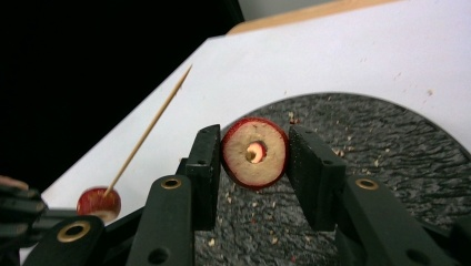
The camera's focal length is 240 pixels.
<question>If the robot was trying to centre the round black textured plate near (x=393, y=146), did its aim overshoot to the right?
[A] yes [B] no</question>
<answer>B</answer>
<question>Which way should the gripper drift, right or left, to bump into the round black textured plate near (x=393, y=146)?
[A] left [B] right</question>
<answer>B</answer>
